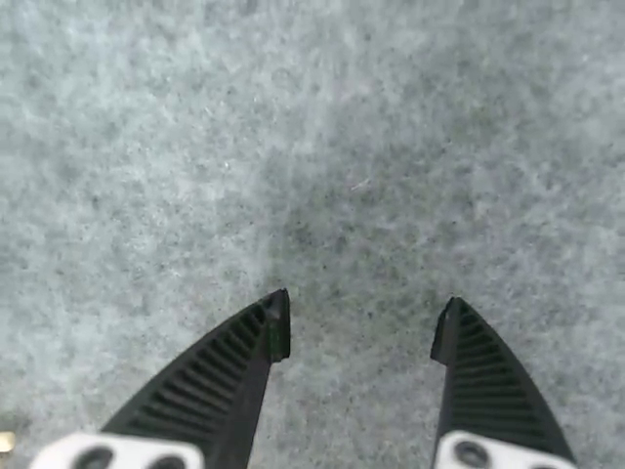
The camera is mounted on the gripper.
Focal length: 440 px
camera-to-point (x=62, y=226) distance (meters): 0.13
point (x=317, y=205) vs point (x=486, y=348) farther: point (x=317, y=205)
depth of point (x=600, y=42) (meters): 0.12
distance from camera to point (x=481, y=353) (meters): 0.10
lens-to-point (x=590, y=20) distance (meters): 0.11
